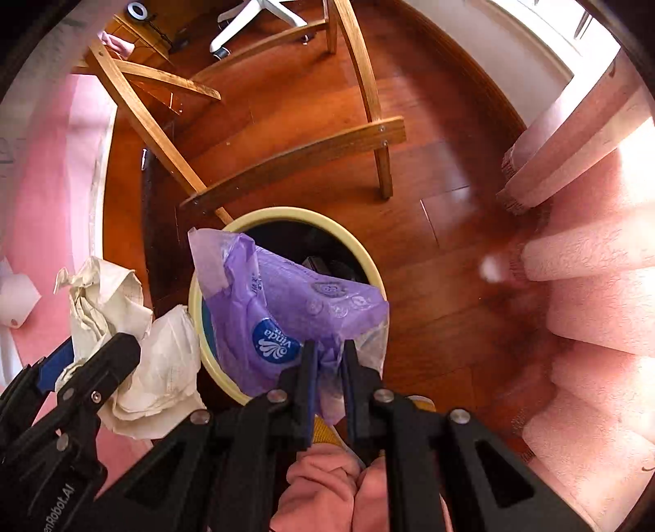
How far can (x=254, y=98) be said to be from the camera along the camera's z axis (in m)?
0.559

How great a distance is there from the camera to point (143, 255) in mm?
428

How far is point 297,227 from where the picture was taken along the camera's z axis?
0.942 ft

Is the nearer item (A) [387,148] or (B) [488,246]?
(A) [387,148]

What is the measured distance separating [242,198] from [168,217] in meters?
0.261

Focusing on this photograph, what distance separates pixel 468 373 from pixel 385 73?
2.542ft

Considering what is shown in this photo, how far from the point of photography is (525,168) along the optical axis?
272 millimetres

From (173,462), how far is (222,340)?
7.4 cm

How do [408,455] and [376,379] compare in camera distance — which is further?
[376,379]

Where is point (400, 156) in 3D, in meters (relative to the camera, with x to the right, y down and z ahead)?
(0.157, -0.274, 0.479)

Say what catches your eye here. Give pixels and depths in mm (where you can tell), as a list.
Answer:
- pink curtain (594, 287)
- purple plastic tissue wrapper (287, 311): 130 mm
- paper (164, 368)

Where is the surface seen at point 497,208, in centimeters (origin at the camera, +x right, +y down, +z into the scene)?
(37.0, -16.1, 43.9)

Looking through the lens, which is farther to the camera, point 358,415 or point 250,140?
point 250,140

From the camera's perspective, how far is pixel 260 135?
550 millimetres

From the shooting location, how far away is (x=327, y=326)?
0.120m

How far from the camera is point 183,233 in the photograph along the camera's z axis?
23.00 inches

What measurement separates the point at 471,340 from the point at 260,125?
2.380ft

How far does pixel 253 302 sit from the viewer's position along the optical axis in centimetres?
11.1
